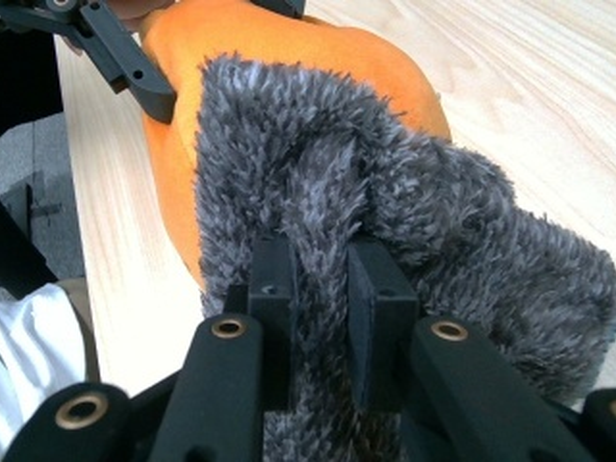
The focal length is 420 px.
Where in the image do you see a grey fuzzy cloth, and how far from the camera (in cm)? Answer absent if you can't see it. 443,220, 9.1cm
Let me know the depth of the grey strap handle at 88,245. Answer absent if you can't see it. absent
